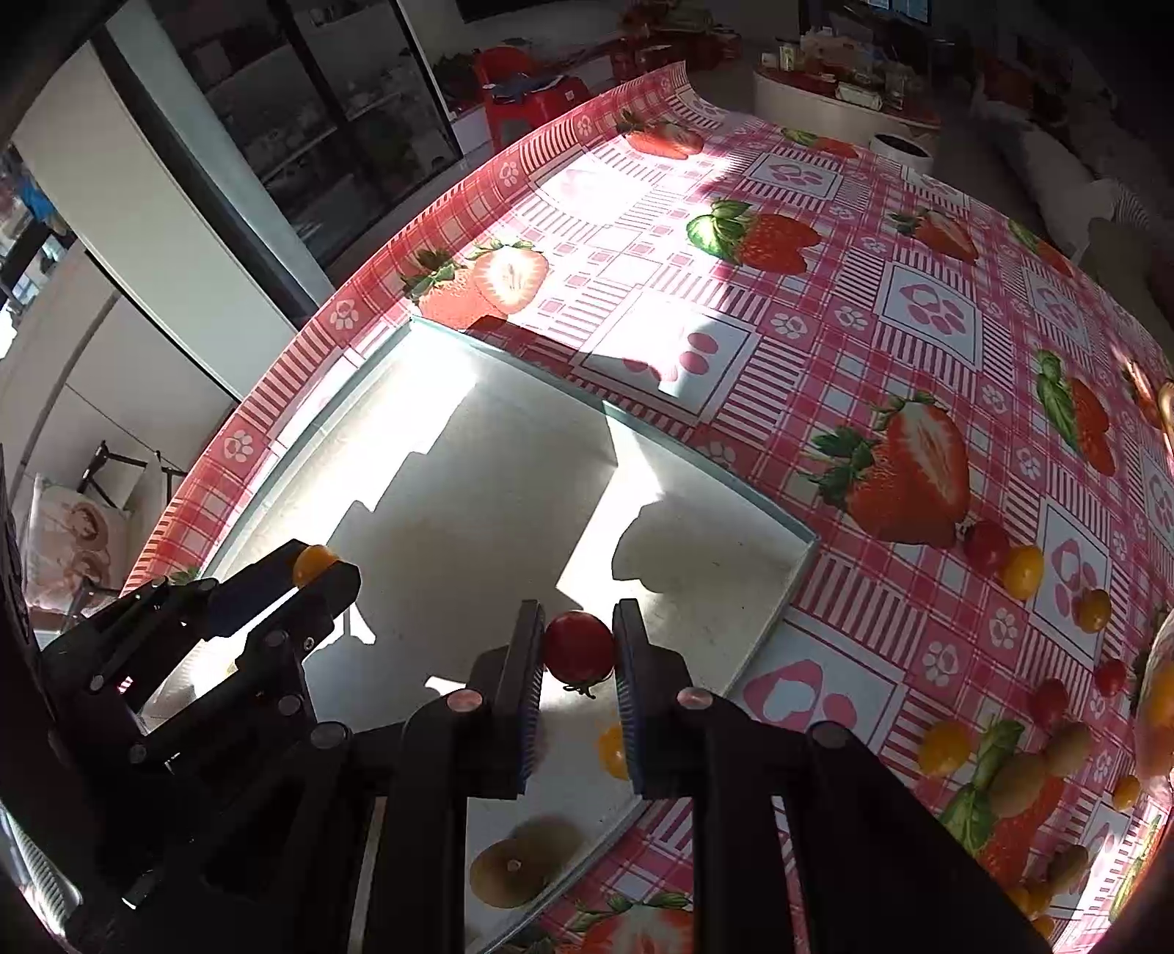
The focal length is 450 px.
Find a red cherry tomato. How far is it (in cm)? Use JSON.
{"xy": [577, 643], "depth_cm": 11.1}
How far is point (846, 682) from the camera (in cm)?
13.3
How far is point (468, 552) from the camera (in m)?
0.18
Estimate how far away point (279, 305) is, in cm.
101.0
